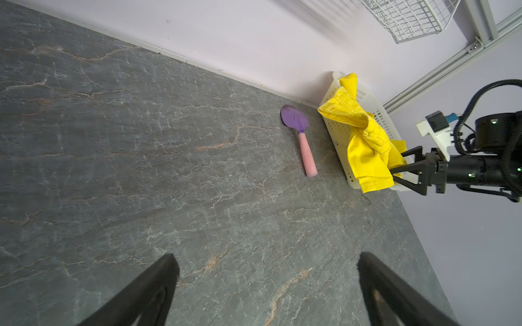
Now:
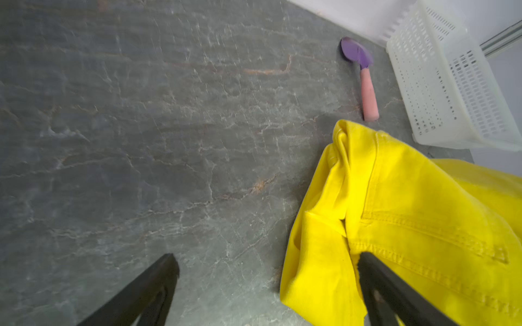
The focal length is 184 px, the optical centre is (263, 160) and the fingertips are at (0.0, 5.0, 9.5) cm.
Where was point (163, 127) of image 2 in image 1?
[108, 222]
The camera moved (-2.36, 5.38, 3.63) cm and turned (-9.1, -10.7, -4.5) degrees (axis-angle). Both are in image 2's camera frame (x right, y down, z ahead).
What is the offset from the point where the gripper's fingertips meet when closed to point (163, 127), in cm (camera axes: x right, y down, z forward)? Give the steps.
Match in image 1: (108, 222)
Lens distortion: small, but non-square pixels can throw off triangulation
Estimated depth ≈ 21.3 cm
Right of the camera ≈ -11.6 cm
Down from the camera ≈ -3.6 cm
From the fingertips = (right, down, depth) − fingertips = (-11.6, -3.6, 21.3) − (0.0, 5.0, 9.5) = (-11.6, -8.6, 11.8) cm
Between the fingers? no
